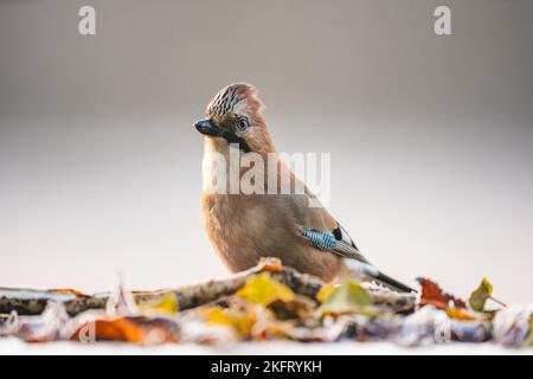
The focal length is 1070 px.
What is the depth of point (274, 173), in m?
1.09
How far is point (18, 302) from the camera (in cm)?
96.5
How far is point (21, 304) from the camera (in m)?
0.96
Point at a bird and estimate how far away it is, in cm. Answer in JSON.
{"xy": [268, 207], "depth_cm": 106.9}
